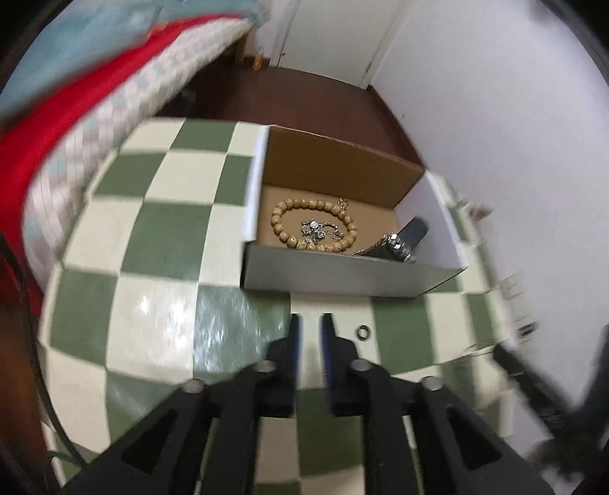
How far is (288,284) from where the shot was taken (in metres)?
0.177

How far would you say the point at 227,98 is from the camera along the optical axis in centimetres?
108.8

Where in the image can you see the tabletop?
(159, 304)

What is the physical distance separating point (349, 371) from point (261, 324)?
11.0 centimetres

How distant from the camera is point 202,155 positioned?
23.7cm

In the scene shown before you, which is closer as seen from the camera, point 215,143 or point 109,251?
point 109,251

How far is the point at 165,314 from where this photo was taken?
0.154 m

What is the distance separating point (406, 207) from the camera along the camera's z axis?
0.256 meters

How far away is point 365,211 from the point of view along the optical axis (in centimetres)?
26.5

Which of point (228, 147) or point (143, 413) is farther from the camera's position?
point (228, 147)

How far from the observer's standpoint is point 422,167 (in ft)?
3.951

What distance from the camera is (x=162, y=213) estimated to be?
0.624 ft

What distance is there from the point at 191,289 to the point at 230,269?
0.037 m

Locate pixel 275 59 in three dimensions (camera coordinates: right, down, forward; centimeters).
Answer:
(-27.5, -176.5, 149.0)

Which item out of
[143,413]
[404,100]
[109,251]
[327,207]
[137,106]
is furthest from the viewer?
[404,100]

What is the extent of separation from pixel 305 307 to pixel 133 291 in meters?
0.147

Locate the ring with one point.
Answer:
(363, 333)

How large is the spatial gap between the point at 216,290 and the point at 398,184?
0.220m

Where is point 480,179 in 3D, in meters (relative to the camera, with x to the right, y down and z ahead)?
(0.794, -0.365, 0.802)
